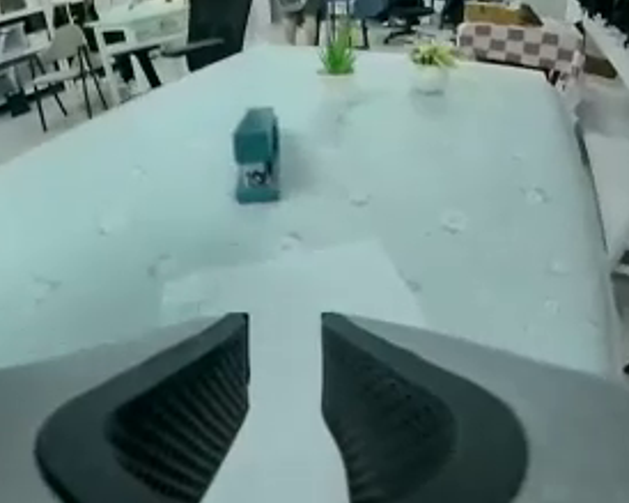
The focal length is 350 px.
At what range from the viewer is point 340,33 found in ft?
1.196

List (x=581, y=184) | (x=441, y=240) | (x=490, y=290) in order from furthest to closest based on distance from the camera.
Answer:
(x=581, y=184)
(x=441, y=240)
(x=490, y=290)

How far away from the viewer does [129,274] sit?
0.760 feet

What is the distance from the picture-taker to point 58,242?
9.83 inches

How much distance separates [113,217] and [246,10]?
130.3cm

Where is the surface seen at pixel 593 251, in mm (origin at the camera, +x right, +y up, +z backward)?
(207, -12, -229)

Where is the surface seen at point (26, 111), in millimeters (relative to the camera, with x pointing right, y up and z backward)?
(-2967, 1247, -2611)

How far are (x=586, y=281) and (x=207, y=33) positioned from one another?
1653 millimetres

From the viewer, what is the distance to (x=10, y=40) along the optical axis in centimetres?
231.1

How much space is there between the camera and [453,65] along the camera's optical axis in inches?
15.86

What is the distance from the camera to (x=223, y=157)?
0.345 m

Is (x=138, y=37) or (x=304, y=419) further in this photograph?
(x=138, y=37)

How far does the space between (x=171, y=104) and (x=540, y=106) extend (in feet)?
1.817

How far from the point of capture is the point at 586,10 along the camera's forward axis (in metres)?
1.444

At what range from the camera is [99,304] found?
0.694 ft

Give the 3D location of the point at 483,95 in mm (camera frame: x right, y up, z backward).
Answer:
(255, 214, -446)

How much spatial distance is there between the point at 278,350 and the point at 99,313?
0.119 metres

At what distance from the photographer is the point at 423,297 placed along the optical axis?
0.218 metres

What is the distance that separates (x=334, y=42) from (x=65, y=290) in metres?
0.393

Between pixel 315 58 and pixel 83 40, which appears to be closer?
pixel 315 58

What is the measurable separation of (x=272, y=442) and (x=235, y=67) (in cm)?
64.3

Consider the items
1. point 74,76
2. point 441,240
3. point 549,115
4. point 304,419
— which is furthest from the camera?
point 74,76

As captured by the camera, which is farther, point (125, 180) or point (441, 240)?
point (125, 180)
